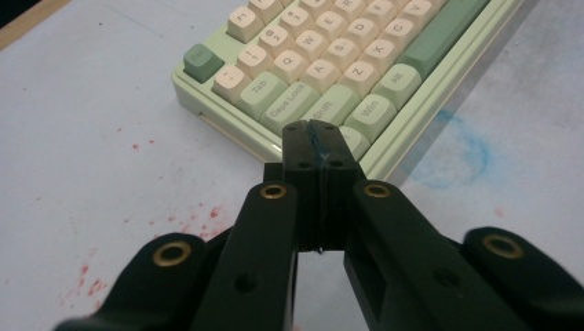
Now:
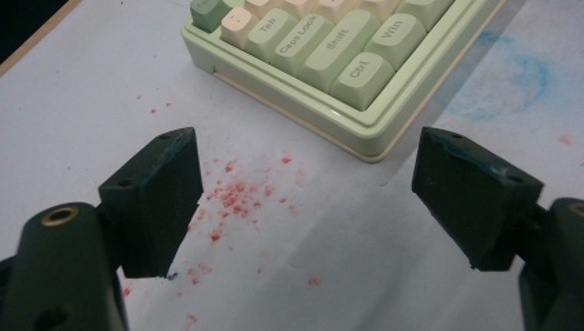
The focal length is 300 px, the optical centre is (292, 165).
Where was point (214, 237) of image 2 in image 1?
hidden
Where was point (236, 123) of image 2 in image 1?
[221, 169]
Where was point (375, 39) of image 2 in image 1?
[355, 115]
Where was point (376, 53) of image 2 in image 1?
[356, 128]
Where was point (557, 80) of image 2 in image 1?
[494, 161]
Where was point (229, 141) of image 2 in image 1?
[214, 186]
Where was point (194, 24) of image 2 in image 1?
[185, 71]
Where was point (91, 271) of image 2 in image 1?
on the gripper
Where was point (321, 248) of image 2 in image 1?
[301, 298]
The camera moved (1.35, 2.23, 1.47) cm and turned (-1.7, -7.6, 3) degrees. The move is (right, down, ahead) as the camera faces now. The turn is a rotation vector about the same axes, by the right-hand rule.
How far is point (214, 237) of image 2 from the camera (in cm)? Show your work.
Same point in image 1: hidden, so can't triangulate
Depth by eye ≈ 14.3 cm
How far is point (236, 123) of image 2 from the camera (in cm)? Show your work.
Same point in image 1: (221, 169)
Lens distortion: small
With the camera's turn undone = (221, 169) rotated by (1.7, 7.6, -3) degrees = (262, 163)
Disparity in y = 163 - 123 = 40 px
Pixels from centre = 163 - 165 = -2 px
Depth = (focal length × move down - pixels from centre × move ahead) / disparity = (300 × 2.23 - (-2) × 1.47) / 40 = (669 - (-2.94)) / 40 = 671.94 / 40 = 16.8 cm
